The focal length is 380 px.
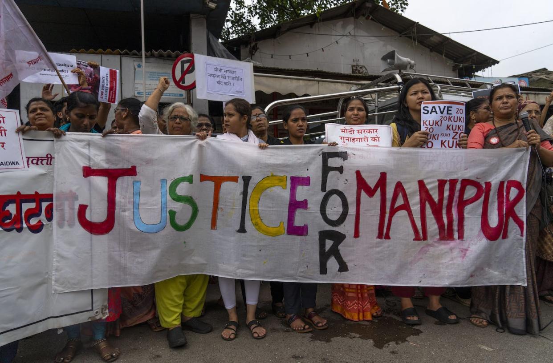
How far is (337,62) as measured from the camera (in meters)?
12.5

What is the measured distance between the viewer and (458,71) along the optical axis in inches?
555

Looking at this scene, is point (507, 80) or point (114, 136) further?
point (507, 80)

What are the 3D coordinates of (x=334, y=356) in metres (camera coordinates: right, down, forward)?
(0.39, 1.18, 2.60)

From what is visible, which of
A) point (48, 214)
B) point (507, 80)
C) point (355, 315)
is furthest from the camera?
point (507, 80)

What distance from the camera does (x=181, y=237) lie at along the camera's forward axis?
2861mm

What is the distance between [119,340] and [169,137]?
1.54m

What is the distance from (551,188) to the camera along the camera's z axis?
140 inches

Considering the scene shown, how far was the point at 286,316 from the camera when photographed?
3225 mm

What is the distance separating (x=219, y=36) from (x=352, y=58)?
16.5 ft

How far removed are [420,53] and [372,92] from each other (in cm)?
1032

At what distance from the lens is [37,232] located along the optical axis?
2.54 meters

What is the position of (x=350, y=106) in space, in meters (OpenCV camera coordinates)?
(0.66, -0.68, 3.46)

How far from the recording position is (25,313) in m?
2.45

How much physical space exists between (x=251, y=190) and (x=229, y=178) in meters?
0.19

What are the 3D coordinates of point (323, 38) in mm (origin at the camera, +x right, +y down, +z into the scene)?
(1485, -4553, 12266)

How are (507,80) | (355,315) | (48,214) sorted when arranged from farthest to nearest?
(507,80)
(355,315)
(48,214)

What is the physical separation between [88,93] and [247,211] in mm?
1522

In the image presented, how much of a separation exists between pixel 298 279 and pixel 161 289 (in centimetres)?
103

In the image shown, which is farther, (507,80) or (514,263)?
(507,80)

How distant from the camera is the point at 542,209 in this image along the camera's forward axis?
312 centimetres

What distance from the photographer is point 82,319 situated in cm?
262

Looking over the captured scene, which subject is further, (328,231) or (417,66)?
(417,66)
